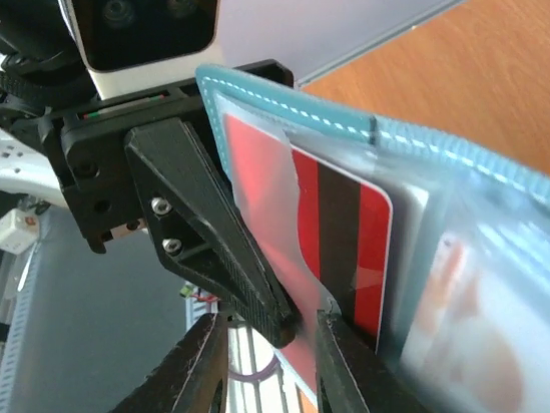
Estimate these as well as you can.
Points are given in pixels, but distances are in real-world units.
* **the spot at x=196, y=355 → the spot at x=266, y=56 length:** 63.4 cm
* **the spot at x=192, y=400 → the spot at x=12, y=259 length:** 86.5 cm
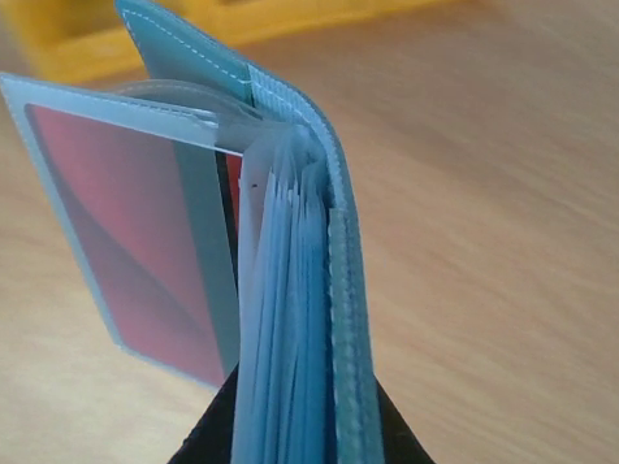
* **the spot at x=515, y=55 → the spot at x=453, y=142 length:** 8.4 cm
* **the spot at x=233, y=31 → the spot at x=405, y=90 length:** 13.2 cm
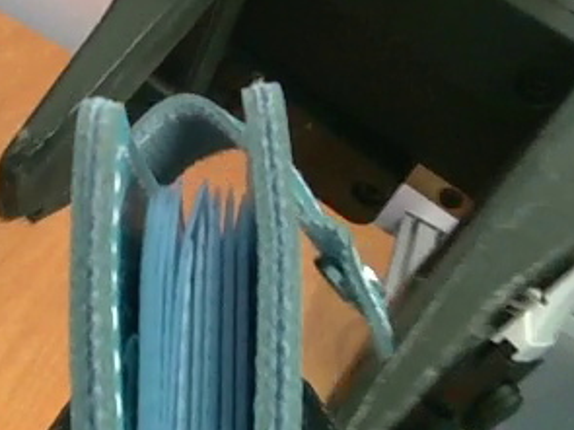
* **the spot at x=506, y=222 → the spot at x=384, y=98 length:** 5.3 cm
* **the spot at x=567, y=94 → the spot at x=230, y=409 length:** 10.0 cm
